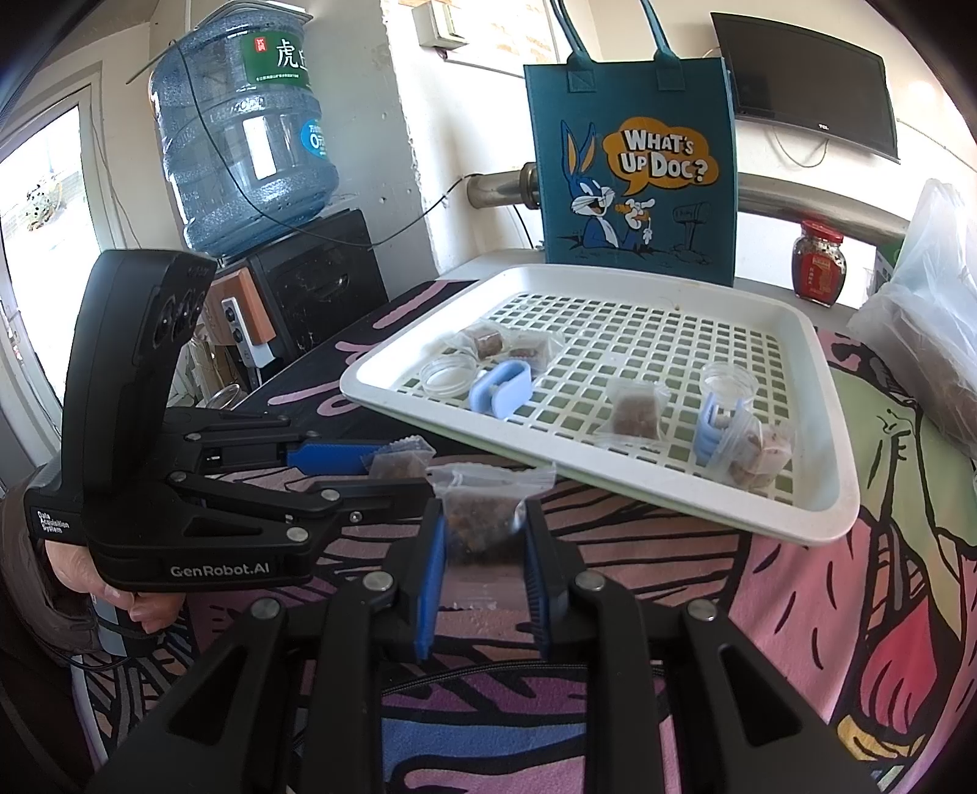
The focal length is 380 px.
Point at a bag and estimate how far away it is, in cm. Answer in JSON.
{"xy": [635, 144], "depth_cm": 33.4}
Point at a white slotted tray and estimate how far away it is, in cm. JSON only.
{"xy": [642, 326], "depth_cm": 28.8}
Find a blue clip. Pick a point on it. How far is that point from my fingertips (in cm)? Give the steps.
Where the fingertips would meet: at (487, 515), depth ≈ 12.9 cm
Blue clip: at (500, 389), depth ≈ 21.2 cm
Forward = object depth - fingertip depth = 21.2 - 12.9 = 8.3 cm
Right of the fingertips ≈ 0.8 cm
Down from the fingertips ≈ -4.9 cm
Total distance = sqrt(forward^2 + right^2 + down^2) = sqrt(8.3^2 + 0.8^2 + (-4.9)^2) = 9.7 cm
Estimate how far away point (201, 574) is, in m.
0.08
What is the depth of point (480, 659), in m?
0.12
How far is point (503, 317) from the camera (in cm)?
33.9
